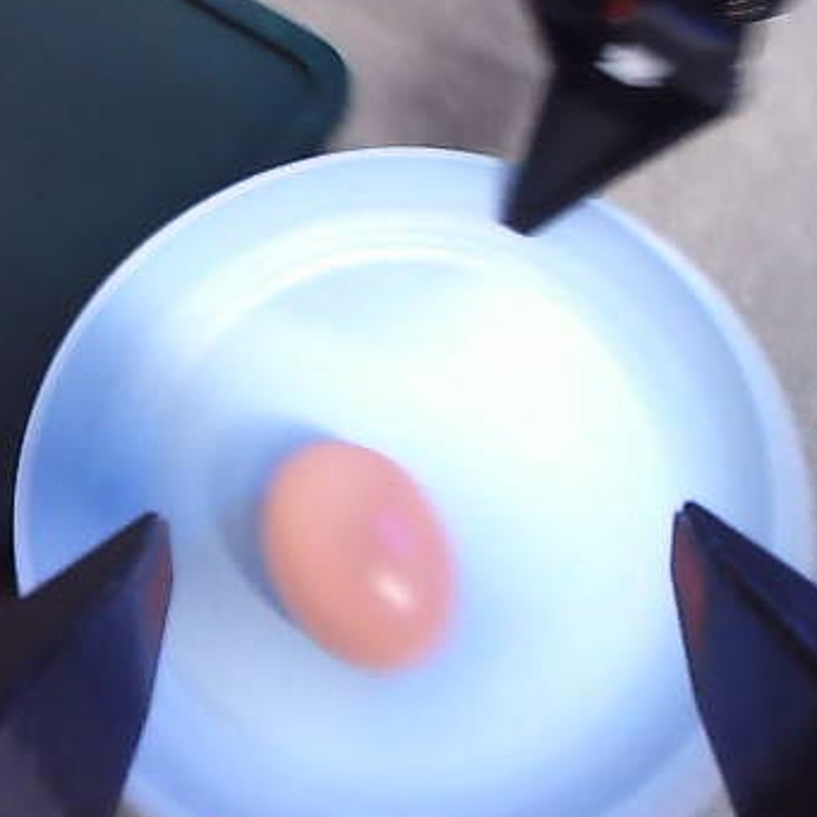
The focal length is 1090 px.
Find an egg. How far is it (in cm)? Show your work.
Location: (355, 549)
Edges: (315, 444), (399, 666)
Span in pixels = √((399 − 315)² + (666 − 444)²) = 237 px
True span ≈ 6.0 cm
Depth = focal length × true span ÷ span in pixels = 1090 × 6.0 ÷ 237 = 27.6 cm
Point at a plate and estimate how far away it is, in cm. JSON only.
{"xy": [564, 384], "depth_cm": 32.7}
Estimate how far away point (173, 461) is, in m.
0.302
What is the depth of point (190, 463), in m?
0.304
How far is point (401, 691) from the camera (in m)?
0.285
